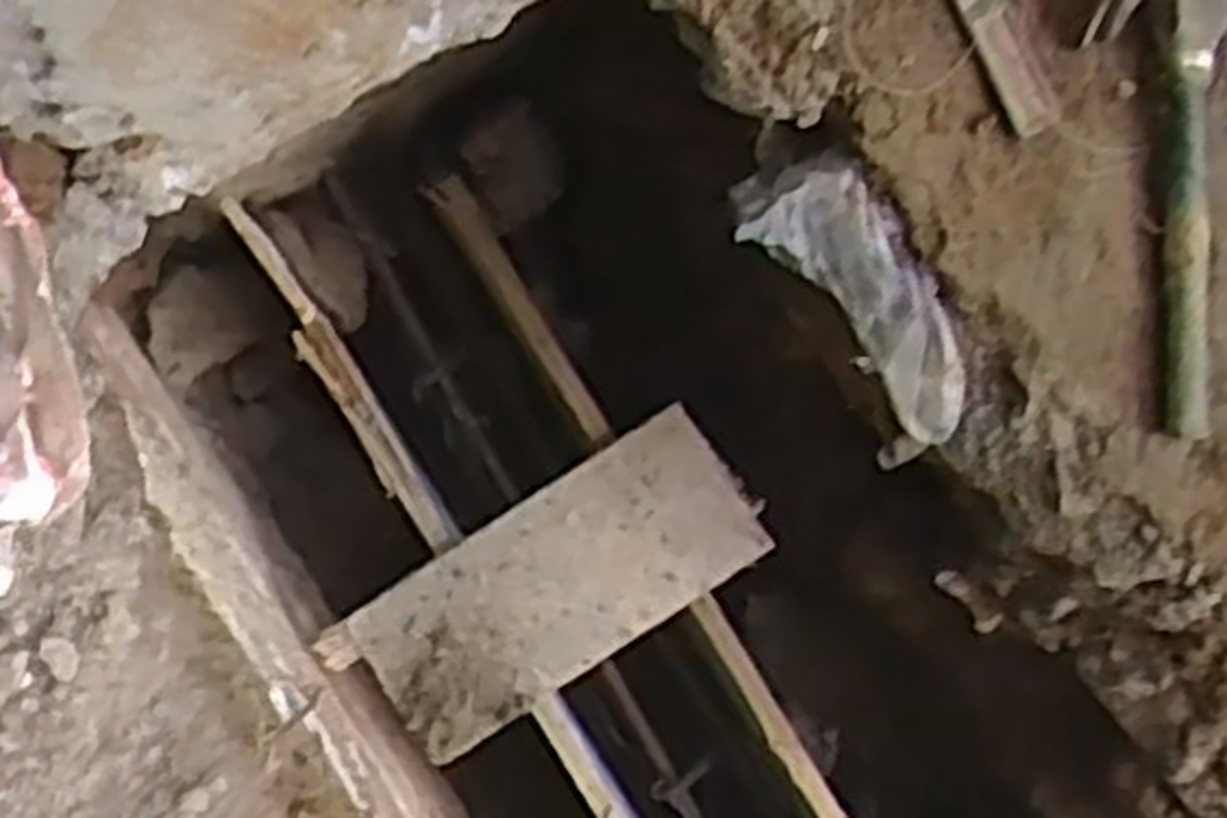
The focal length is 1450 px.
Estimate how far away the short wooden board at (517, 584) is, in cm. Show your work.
Edge pixels: (386, 696), (730, 471)
Real span ≈ 31.8 cm
Span in the image = √((730 - 386)² + (696 - 471)²) = 411 px
Depth = focal length × real span / span in the image = 1450 × 31.8 / 411 = 112.2 cm
